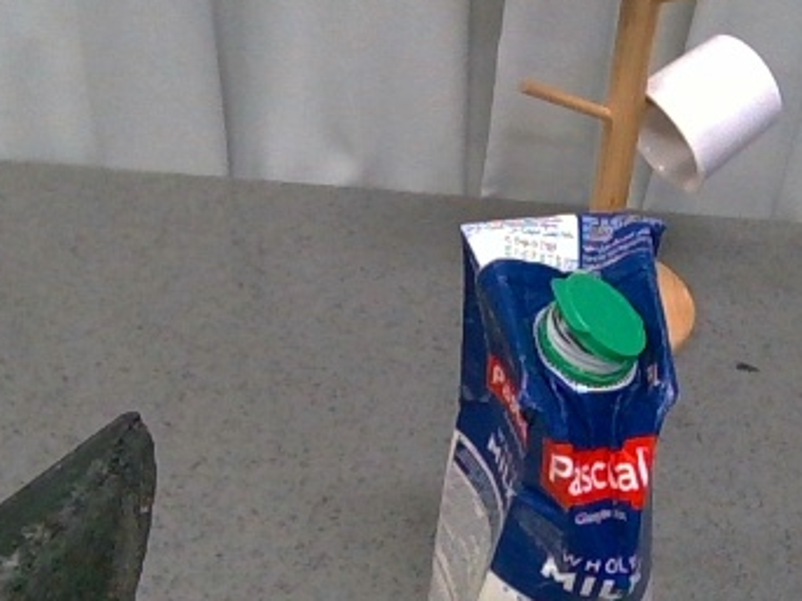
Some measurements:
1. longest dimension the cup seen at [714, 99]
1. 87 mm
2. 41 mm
1. 87 mm
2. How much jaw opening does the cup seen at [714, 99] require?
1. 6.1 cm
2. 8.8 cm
1. 6.1 cm
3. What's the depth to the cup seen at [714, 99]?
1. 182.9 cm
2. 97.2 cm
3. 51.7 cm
3. 51.7 cm
